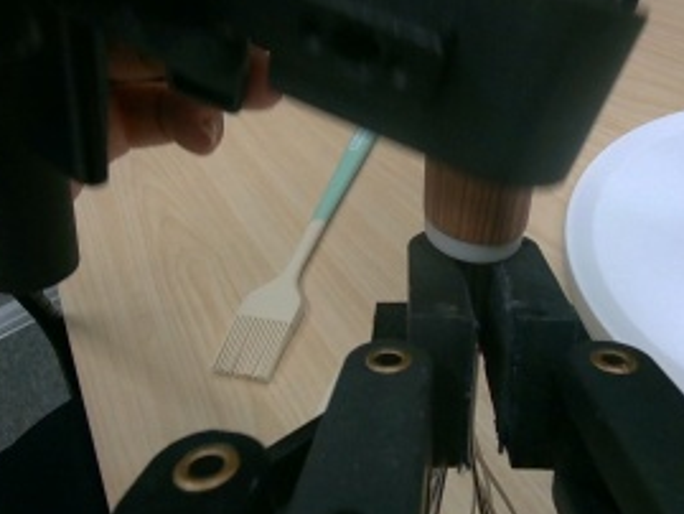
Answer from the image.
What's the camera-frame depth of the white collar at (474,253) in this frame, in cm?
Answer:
10.6 cm
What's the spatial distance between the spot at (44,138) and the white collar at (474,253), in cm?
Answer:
7.2 cm
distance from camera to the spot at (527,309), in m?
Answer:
0.089 m
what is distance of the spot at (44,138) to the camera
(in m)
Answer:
0.076 m
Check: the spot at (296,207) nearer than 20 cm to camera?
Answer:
no
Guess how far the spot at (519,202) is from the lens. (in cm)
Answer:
9.9 cm
